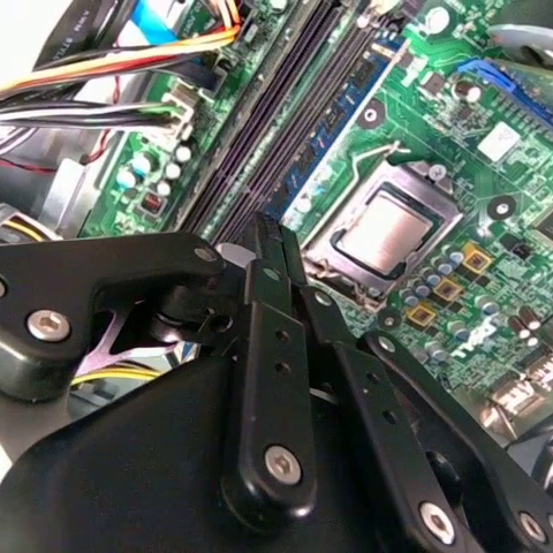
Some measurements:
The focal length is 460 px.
Question: Can you confirm whether the processor socket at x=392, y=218 is narrower than 40mm? (yes/no)
Answer: no

Question: Identify the direction, left or right, in which the motherboard at x=427, y=156 must move to be horizontally centred in the picture.
Answer: left

Question: In the camera's frame, what displacement brings the motherboard at x=427, y=156 to where the processor socket at x=392, y=218 is? Give left/right, up/down and forward/back. In mm, please.
Answer: left 12mm, down 25mm, forward 10mm

